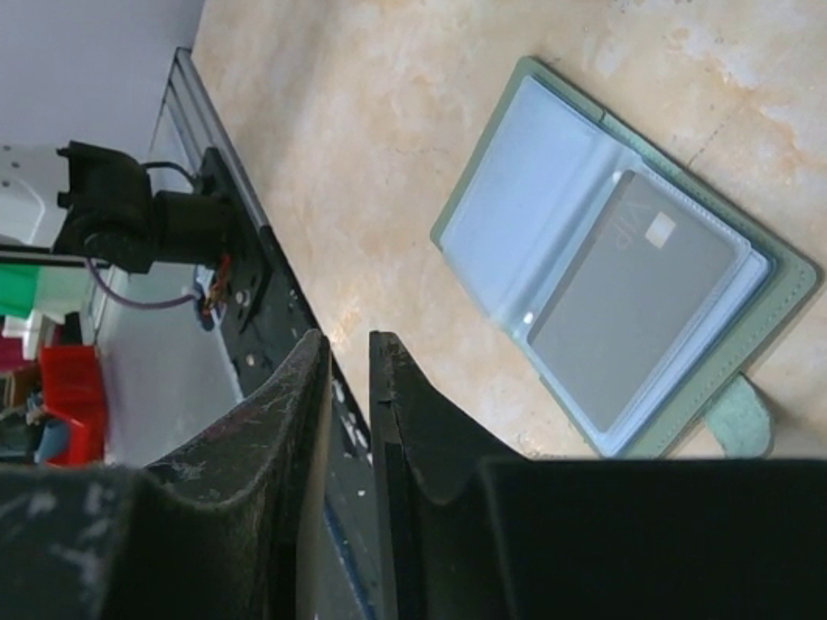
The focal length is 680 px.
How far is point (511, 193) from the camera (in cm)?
29.9
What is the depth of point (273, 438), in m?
0.086
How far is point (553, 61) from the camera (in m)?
0.295
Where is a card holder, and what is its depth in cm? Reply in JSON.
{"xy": [520, 200], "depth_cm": 29.3}
